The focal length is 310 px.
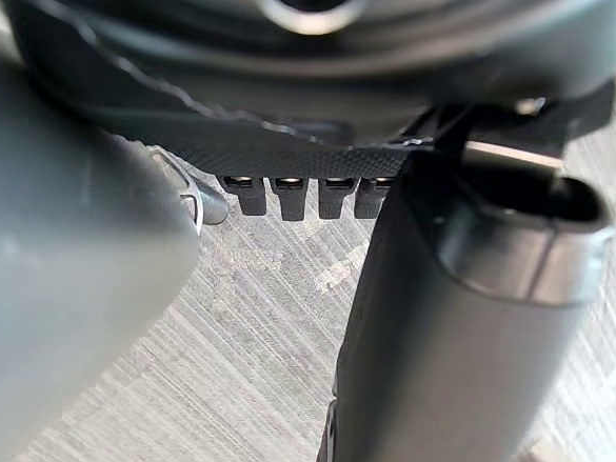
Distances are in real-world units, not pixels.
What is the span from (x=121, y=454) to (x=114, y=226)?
75.8cm

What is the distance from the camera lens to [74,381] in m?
0.077

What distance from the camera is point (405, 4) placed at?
0.038 m

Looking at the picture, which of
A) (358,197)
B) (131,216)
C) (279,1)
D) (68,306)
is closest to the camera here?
(279,1)

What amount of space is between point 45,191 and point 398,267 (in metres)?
0.076

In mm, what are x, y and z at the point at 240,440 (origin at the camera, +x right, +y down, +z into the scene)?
(-145, 453, 651)

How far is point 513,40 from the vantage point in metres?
0.039

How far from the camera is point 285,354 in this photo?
64.3cm

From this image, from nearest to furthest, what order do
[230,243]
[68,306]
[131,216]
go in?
1. [68,306]
2. [131,216]
3. [230,243]

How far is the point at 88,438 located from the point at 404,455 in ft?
2.575

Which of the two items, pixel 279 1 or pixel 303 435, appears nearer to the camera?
pixel 279 1

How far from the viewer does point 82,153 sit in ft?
0.267

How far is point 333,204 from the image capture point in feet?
0.454

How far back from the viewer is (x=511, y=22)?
0.124ft

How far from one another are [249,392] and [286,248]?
1.032 feet

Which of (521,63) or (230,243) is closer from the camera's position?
(521,63)

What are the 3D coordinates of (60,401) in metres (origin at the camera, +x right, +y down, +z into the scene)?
(-0.059, 0.041, 0.072)

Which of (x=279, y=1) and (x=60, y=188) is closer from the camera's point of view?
(x=279, y=1)

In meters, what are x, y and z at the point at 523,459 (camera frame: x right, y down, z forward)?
(0.593, 0.626, 0.807)

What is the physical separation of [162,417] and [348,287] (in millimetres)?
456

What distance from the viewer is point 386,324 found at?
0.055 m

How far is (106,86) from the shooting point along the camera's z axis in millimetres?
50

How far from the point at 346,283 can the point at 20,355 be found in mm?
616
